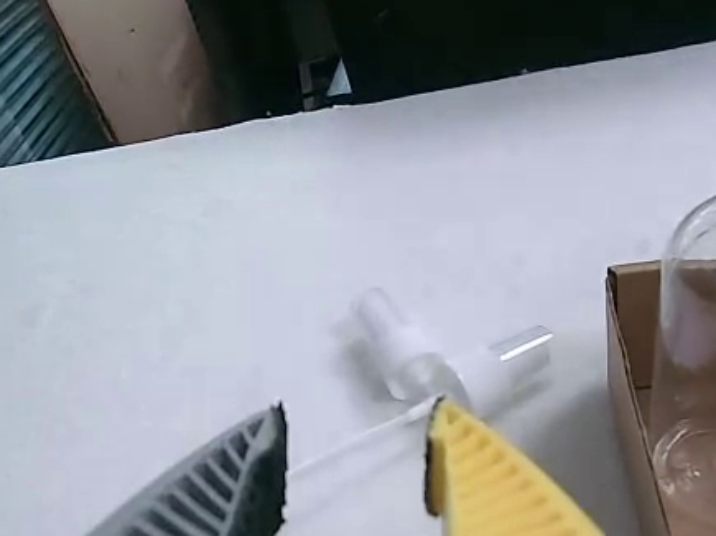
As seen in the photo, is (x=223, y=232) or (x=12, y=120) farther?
(x=12, y=120)

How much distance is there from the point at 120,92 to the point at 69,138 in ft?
0.359

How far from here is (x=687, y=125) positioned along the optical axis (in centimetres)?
38.3

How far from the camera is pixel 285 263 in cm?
36.6

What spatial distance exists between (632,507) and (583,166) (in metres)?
0.190

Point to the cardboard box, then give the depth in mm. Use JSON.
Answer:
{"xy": [624, 374], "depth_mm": 221}

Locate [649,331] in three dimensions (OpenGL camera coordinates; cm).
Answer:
(9.7, -2.1, -25.0)

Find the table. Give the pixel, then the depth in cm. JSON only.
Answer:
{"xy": [147, 255], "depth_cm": 39.8}

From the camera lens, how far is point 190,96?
1319 mm

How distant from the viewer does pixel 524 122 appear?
418 mm

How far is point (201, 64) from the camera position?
137.6cm

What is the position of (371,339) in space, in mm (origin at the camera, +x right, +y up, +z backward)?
(5, -29, -301)

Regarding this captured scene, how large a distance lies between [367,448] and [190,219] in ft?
0.652

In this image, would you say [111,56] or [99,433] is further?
[111,56]

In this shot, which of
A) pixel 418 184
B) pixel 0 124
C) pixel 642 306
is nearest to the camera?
pixel 642 306

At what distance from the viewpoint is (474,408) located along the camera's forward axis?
26.1cm

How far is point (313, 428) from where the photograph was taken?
28.3 cm

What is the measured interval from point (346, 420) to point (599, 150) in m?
0.201

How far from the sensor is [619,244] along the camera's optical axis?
326 mm
